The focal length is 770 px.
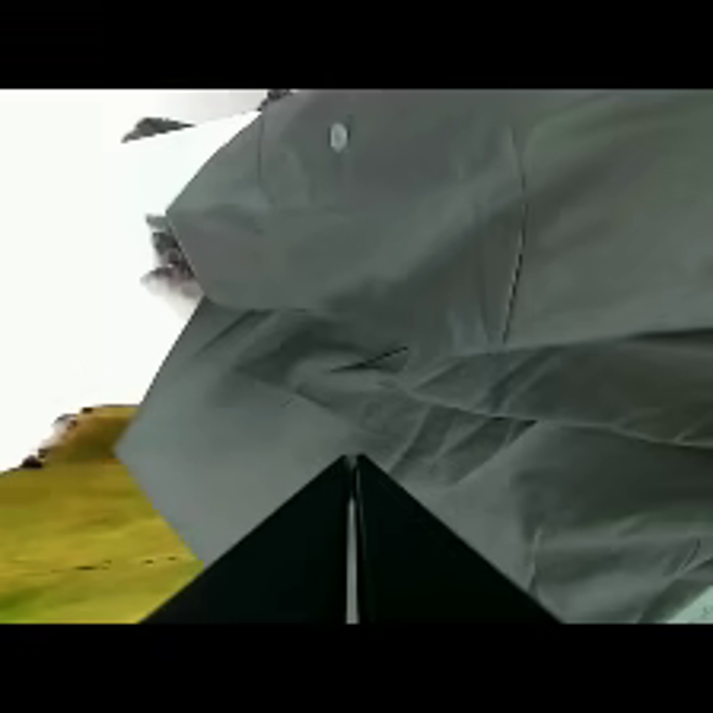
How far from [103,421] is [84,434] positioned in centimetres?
1.4

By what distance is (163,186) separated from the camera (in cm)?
50.9

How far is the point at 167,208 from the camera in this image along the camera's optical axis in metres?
0.505

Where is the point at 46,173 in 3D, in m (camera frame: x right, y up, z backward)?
(-0.179, 0.123, -0.479)

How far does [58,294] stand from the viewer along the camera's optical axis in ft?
1.554

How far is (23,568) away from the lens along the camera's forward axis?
43.8 cm

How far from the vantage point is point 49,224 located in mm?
476

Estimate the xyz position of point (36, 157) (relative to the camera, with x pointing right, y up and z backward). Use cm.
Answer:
(-18.5, 13.2, -47.8)

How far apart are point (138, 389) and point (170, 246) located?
9.8 cm

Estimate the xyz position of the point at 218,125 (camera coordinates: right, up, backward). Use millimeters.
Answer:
(-79, 169, -530)

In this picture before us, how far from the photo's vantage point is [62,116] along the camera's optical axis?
0.488 meters

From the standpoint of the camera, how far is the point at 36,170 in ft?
1.565

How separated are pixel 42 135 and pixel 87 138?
0.027 meters

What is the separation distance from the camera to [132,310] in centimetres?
49.1

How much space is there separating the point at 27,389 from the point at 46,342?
3.1cm

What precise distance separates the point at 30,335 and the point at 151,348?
0.073 meters

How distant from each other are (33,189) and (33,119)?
0.046 metres

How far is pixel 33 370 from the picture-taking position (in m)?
0.462
